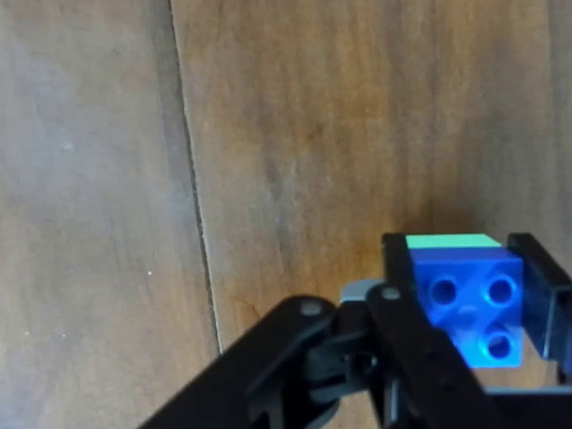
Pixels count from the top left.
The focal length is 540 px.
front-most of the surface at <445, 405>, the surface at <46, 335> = The surface at <445, 405>.
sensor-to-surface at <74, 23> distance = 17.5cm.
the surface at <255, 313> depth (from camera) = 18.9cm.
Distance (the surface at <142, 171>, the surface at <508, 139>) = 12.2cm.
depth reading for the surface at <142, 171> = 18.2cm.
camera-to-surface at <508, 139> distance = 17.7cm.
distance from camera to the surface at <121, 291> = 18.9cm.
